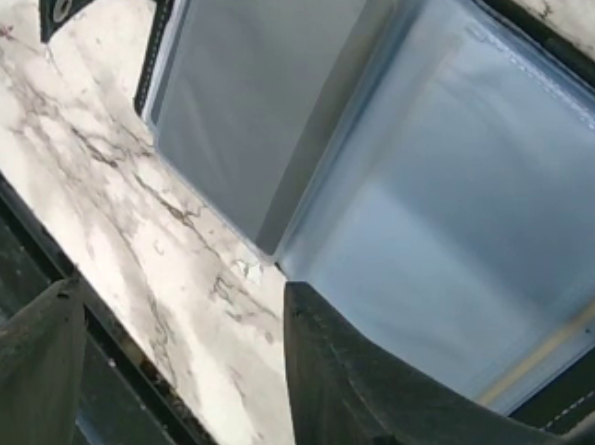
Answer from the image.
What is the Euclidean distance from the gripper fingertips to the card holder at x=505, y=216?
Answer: 0.070 metres
